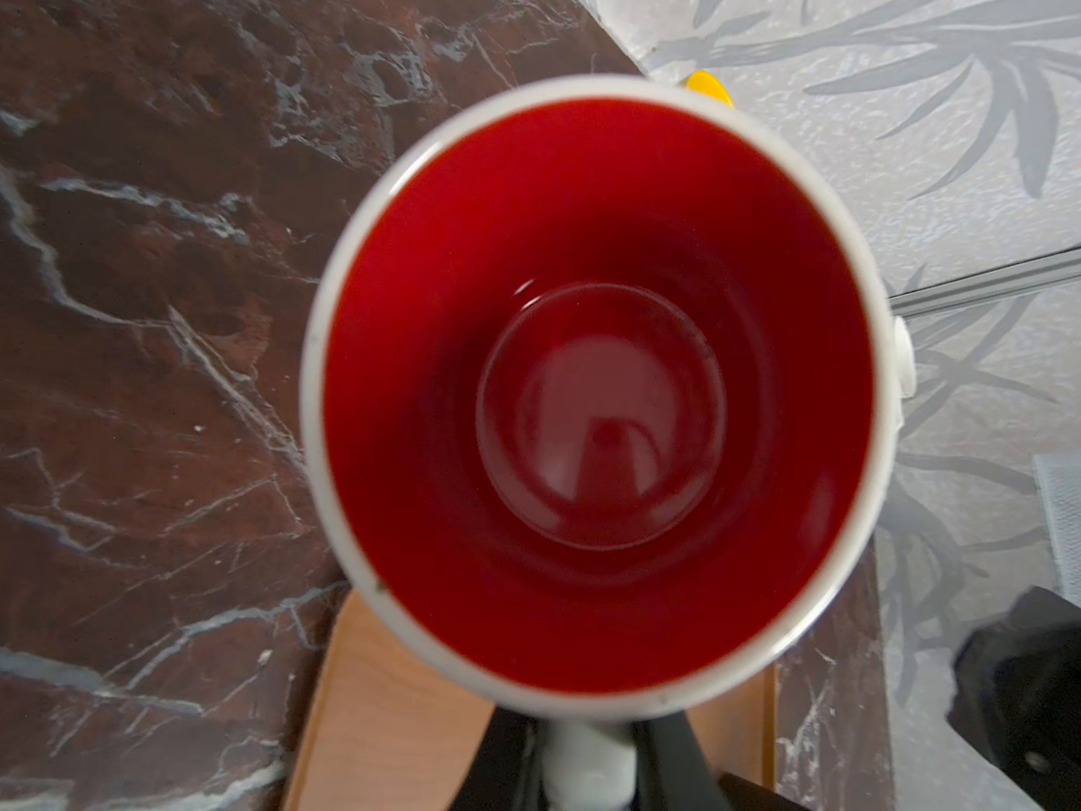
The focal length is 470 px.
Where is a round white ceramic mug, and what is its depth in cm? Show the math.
Position in the image: (643, 704)
Edges: (375, 613), (824, 180)
Apparent size = sqrt((824 - 375)^2 + (613 - 180)^2) = 624 px
True size: about 8.4 cm
Depth = focal length * true size / apparent size = 470 * 8.4 / 624 = 6.3 cm
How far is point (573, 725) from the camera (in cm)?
6.7
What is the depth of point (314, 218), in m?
0.214
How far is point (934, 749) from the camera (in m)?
0.657
